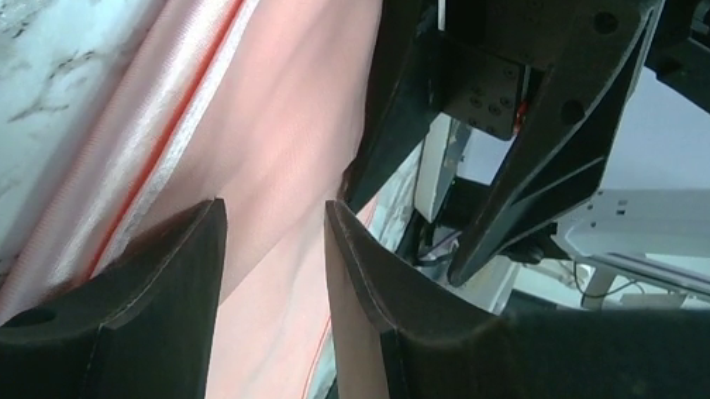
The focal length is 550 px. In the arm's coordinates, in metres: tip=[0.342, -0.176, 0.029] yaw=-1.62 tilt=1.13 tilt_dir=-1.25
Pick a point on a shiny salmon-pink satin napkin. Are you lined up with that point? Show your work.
Shiny salmon-pink satin napkin: pixel (237, 106)
Going straight down, the gripper lands at: (223, 197)
Error right in the picture ≈ 0.007 m
Error up in the picture ≈ 0.025 m
Picture right, in the arm's axes = (cos(yaw), sin(yaw)) = (cos(-1.62), sin(-1.62)) = (-0.049, -0.999)
Picture up, in the arm's axes = (-sin(yaw), cos(yaw)) = (0.999, -0.049)
Move = error right · picture right + error up · picture up = 0.007 · (-0.049, -0.999) + 0.025 · (0.999, -0.049) = (0.025, -0.008) m
New position = tip + move = (0.342, -0.176) + (0.025, -0.008) = (0.367, -0.184) m
Length of the move = √(0.025² + (-0.008)²) = 0.026 m
Lined up (within 0.02 m)? 0.026 ≥ 0.02, so no
